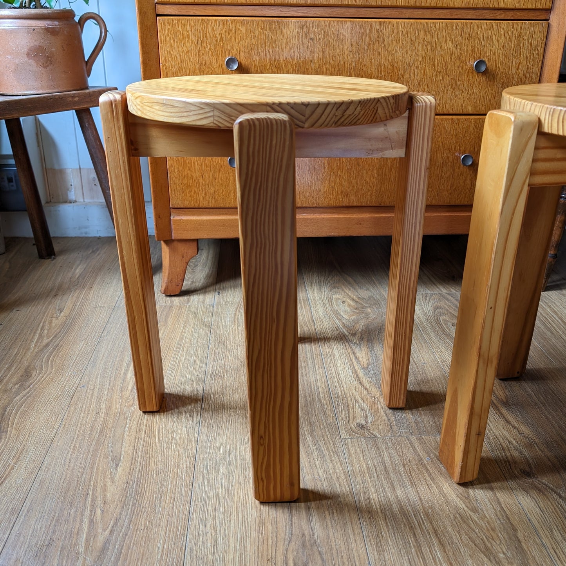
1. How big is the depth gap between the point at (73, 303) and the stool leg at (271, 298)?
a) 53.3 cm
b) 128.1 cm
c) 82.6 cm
a)
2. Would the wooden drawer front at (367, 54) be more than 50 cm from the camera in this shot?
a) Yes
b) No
a)
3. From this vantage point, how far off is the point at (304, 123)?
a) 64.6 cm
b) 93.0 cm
b)
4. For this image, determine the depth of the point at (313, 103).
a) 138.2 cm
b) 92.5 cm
b)
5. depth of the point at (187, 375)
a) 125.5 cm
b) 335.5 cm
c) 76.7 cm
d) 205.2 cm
a)
